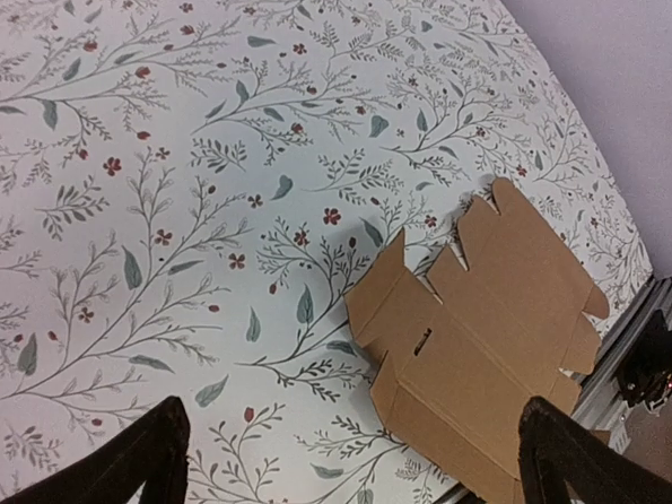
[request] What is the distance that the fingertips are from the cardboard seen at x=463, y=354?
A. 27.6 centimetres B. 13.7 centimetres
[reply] A
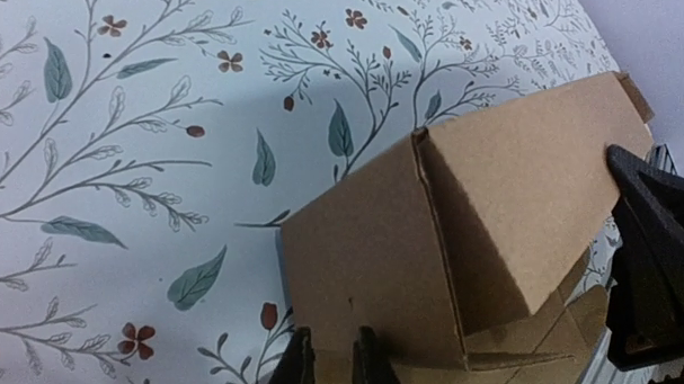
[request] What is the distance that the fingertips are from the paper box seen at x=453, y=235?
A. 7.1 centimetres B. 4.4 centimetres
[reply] B
